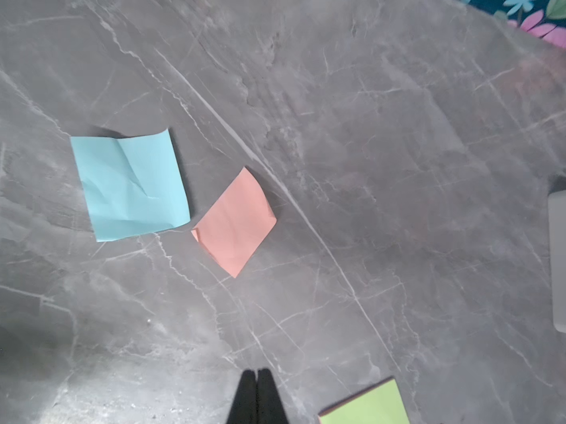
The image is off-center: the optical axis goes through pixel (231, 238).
Query: With axes x right, y down, z forward, give the vector in cm that goes from the camera to the blue page.
Result: -8.9, -2.4, 21.8
